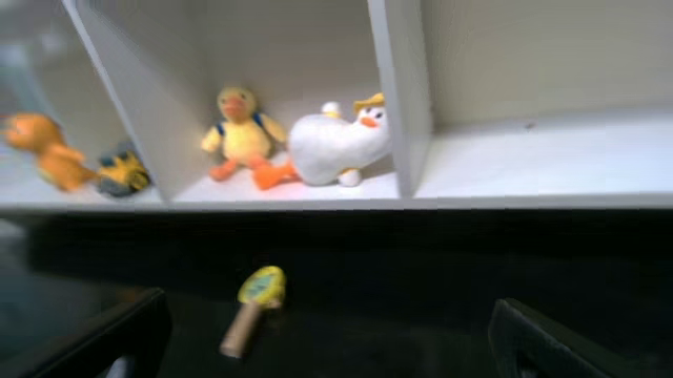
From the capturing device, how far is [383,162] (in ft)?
1.272

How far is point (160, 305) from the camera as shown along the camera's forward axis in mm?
91

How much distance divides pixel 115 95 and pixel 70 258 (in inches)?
13.78

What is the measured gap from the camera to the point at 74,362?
0.205ft

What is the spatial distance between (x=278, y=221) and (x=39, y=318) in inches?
12.92

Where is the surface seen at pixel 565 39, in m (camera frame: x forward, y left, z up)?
(0.377, -0.254, 0.169)

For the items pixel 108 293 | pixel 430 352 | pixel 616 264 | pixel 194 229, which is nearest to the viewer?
pixel 430 352

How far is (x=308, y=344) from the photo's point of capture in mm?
305

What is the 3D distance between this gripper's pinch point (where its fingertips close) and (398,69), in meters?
0.226

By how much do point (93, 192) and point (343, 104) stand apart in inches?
16.84

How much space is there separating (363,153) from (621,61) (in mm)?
302

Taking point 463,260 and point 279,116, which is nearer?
point 463,260

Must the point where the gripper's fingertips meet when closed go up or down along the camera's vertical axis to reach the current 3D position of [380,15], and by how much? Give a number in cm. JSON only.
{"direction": "up", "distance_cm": 16.1}

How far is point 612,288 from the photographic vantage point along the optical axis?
0.282m

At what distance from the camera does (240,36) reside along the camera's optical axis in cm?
48.6

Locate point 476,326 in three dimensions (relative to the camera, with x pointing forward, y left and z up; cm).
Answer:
(28.2, -11.7, -11.0)

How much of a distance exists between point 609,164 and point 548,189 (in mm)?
66

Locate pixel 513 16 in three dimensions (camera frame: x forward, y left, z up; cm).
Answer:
(38.2, -20.0, 19.7)

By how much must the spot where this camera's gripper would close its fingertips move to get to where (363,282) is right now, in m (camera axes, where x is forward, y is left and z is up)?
(0.258, -0.029, -0.064)

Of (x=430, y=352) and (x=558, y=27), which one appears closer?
(x=430, y=352)

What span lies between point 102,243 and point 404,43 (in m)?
0.594

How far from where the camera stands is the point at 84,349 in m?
0.066

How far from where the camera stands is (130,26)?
40.3cm

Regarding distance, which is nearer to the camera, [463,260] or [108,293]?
[463,260]

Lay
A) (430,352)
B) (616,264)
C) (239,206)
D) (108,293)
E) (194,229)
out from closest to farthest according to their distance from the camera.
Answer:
1. (430,352)
2. (616,264)
3. (239,206)
4. (108,293)
5. (194,229)

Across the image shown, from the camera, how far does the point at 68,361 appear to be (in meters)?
0.062

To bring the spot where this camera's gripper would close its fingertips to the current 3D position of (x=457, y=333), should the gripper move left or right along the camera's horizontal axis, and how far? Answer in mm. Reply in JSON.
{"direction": "right", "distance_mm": 100}
